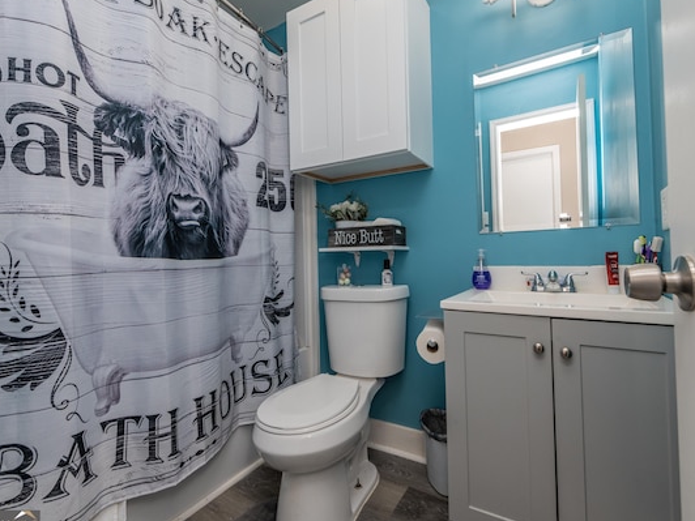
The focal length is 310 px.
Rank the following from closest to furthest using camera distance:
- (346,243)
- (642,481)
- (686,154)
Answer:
(686,154) < (642,481) < (346,243)

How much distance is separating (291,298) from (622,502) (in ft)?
4.60

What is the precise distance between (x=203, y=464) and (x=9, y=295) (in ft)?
2.75

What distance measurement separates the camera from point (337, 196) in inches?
70.4

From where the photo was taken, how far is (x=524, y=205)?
127 centimetres

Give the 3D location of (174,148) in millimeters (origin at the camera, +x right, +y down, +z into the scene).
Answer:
(-627, -414, 1214)

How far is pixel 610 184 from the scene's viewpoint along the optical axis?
110 cm

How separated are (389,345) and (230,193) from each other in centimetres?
97

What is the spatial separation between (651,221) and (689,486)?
102 centimetres

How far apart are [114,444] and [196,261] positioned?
63 centimetres

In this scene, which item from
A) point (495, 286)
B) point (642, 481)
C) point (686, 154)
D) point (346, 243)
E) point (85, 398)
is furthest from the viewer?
point (346, 243)

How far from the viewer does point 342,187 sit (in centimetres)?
176

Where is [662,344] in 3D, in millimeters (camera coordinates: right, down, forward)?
(777, 205, 700)

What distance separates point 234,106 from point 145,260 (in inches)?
30.1

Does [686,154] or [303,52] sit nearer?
[686,154]

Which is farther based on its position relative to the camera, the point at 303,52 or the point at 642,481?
the point at 303,52

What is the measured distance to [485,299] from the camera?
1.04m

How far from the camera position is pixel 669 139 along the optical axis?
0.40 m

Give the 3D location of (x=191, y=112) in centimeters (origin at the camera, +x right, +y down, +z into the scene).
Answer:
(-59, -57, 126)

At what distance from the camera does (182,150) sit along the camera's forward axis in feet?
4.04

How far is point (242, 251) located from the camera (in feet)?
4.71

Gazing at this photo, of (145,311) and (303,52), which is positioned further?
(303,52)

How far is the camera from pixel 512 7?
1.24 m
